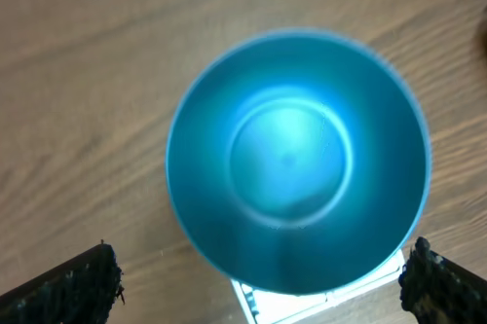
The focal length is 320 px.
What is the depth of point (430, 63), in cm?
31.1
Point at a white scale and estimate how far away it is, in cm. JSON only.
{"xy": [272, 309], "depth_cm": 28.3}
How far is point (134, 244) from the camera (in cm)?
29.1
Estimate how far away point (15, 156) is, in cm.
28.5
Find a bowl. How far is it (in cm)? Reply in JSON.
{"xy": [298, 169], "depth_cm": 26.4}
